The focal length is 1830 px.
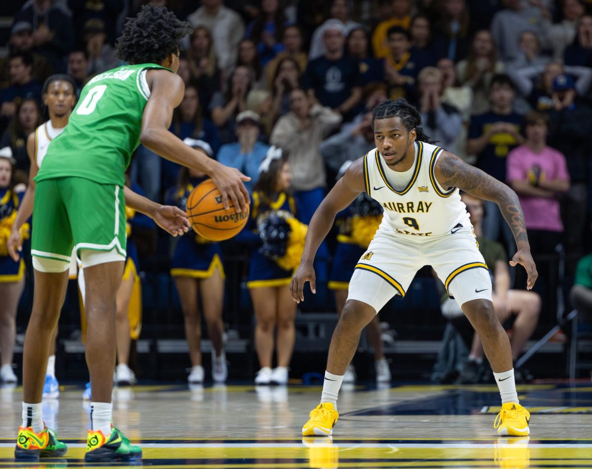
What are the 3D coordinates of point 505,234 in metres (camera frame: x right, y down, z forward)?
(2.37, 0.00, 20.75)

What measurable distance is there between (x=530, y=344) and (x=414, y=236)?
353 inches

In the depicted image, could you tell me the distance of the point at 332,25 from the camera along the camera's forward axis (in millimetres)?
23516

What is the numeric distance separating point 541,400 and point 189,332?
5582 millimetres

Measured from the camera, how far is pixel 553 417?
11922 mm

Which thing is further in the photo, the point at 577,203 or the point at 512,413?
the point at 577,203

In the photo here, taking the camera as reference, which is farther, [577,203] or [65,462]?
[577,203]

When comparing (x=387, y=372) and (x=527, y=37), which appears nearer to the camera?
(x=387, y=372)

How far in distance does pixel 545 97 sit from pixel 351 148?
2.82 metres

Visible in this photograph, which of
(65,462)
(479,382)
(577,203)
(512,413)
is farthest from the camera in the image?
(577,203)

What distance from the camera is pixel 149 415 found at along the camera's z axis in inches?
491

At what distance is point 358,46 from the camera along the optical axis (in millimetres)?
23062

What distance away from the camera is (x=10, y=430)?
10.9 meters

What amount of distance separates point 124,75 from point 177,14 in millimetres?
16991

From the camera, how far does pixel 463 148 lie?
21672 mm

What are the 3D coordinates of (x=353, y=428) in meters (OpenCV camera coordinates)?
(0.34, 1.15, 10.86)

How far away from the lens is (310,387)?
17.5 m

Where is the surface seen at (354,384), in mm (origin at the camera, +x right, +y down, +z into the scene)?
(582, 1484, 18078)

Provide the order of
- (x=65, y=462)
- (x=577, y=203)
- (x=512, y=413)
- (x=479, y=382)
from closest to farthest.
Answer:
(x=65, y=462), (x=512, y=413), (x=479, y=382), (x=577, y=203)

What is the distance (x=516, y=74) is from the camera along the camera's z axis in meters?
22.8

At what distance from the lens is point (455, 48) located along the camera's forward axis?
23859 millimetres

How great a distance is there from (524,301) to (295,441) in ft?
28.7

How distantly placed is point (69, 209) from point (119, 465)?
1294 millimetres
